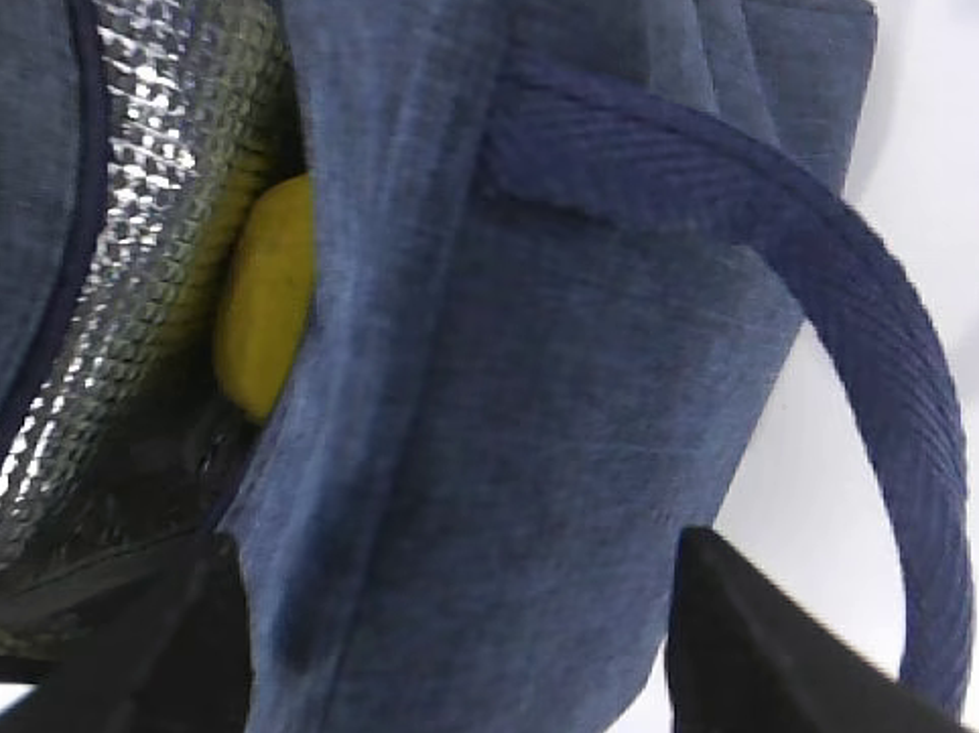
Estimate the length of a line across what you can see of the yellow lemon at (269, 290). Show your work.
Real span ~ 5.7 cm
Endpoints: (239, 407), (300, 176)
Span in the image = sqrt((300 - 239)**2 + (407 - 176)**2) = 239 px
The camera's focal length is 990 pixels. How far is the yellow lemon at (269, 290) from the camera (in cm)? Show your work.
Distance = focal length * real span / span in the image = 990 * 5.7 / 239 = 23.6 cm
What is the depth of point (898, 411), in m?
0.128
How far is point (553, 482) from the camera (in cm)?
13.8
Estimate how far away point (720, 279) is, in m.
0.153
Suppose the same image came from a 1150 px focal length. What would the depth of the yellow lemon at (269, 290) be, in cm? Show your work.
Distance = focal length * real span / span in the image = 1150 * 5.7 / 239 = 27.4 cm
